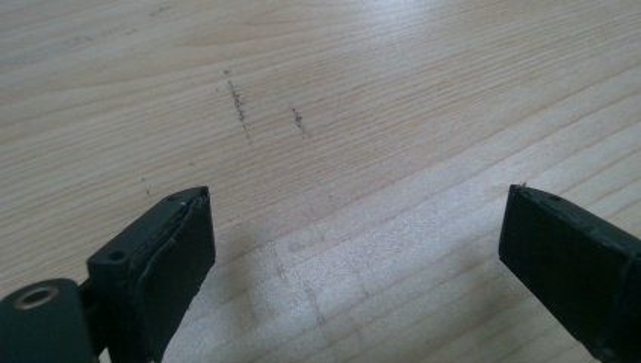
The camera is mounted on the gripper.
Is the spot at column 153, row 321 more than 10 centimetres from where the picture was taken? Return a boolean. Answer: False
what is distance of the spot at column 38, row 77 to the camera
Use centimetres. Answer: 15.0 centimetres
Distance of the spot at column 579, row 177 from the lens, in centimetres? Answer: 11.7 centimetres
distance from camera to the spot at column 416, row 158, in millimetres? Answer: 124 millimetres
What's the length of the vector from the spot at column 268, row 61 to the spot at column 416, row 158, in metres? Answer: 0.079 metres
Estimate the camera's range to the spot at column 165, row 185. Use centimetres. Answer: 12.4 centimetres
